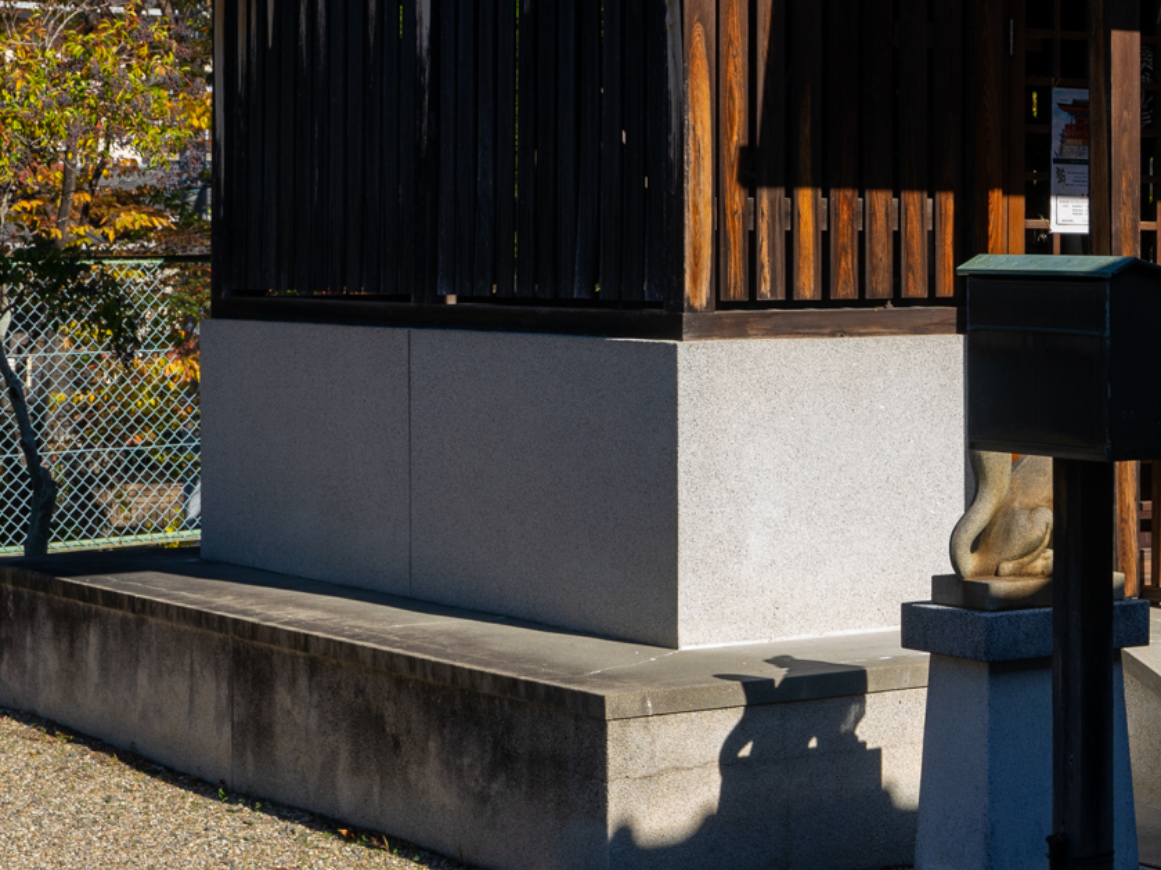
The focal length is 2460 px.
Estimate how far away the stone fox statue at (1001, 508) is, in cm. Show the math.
Opposite edges: (1001, 452), (1001, 578)
True size ≈ 33.5 cm
Size in the image = 578 − 452 = 126 px
Depth = focal length × true size ÷ size in the image = 2460 × 33.5 ÷ 126 = 654.0 cm
